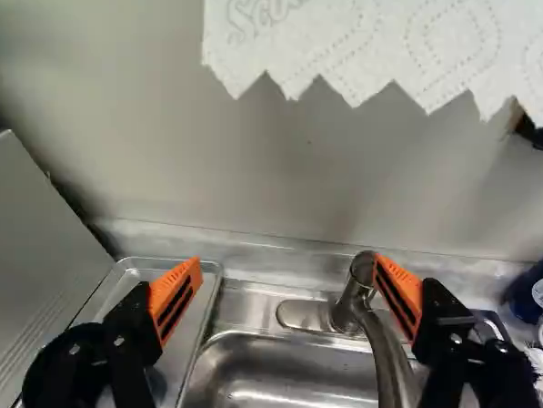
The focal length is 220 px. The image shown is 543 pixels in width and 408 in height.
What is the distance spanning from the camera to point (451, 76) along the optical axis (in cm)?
6.9

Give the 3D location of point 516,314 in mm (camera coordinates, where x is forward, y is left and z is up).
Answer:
(371, -471, -213)

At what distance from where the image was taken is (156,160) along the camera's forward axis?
0.373 metres

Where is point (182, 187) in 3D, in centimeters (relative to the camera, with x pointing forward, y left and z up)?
(40.1, 15.8, 2.9)

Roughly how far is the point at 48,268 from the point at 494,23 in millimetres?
526

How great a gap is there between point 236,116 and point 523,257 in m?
0.582

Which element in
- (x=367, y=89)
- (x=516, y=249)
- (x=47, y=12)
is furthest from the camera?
(x=516, y=249)

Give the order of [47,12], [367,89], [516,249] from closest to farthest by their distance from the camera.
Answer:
[367,89], [47,12], [516,249]

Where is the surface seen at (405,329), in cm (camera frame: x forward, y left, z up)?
(12.7, -8.3, -7.7)

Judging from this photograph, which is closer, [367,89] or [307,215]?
[367,89]

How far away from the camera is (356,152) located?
0.995 ft

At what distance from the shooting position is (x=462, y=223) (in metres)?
0.351

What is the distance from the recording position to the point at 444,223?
35.7cm

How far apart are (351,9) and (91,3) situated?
0.323 m

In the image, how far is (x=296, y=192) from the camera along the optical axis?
366 millimetres

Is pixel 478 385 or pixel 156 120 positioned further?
pixel 156 120

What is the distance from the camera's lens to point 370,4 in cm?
6.9

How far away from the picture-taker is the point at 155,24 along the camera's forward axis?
0.250 metres

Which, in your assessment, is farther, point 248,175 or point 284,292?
point 284,292

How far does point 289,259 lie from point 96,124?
0.393m

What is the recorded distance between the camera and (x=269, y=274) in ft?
1.568

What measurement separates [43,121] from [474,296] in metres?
0.848

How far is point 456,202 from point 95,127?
1.886 ft
